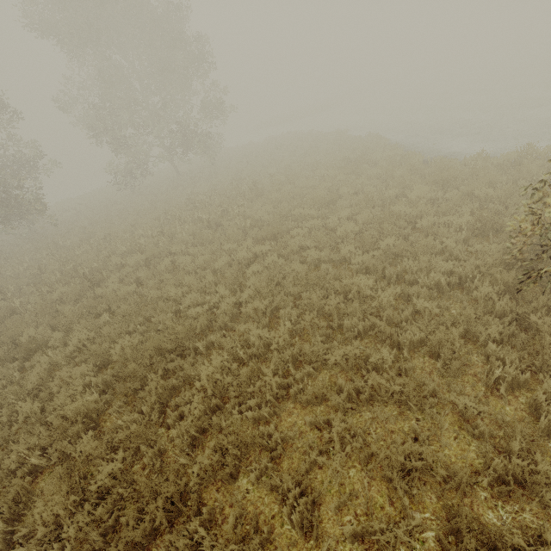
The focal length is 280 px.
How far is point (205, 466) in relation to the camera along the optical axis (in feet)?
13.3

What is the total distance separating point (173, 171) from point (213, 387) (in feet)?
92.4

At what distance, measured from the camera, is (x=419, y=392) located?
12.4ft

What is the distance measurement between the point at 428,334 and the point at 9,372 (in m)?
9.43

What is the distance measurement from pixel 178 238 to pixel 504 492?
11085mm

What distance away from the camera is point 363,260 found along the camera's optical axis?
6.68m

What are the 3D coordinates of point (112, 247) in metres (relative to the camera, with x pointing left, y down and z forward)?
(7.08, -1.21, 11.96)

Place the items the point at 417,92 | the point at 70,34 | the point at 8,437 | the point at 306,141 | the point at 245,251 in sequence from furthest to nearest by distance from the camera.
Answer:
1. the point at 417,92
2. the point at 306,141
3. the point at 70,34
4. the point at 245,251
5. the point at 8,437

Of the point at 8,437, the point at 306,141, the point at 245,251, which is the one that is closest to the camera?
the point at 8,437

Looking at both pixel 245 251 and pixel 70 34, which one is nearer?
pixel 245 251

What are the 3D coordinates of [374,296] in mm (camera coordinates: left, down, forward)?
(-1988, 422, 5508)

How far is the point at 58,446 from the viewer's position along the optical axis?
4543 millimetres

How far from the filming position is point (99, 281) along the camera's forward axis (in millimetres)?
10406

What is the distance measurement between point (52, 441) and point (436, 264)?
782 centimetres

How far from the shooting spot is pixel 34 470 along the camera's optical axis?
15.1 ft

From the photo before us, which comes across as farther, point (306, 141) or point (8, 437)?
point (306, 141)

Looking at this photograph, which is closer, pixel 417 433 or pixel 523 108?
pixel 417 433

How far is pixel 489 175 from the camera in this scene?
8.00 metres

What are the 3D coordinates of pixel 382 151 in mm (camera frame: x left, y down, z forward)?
(-5623, -6526, 14453)

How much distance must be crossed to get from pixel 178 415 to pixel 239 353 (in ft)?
4.72
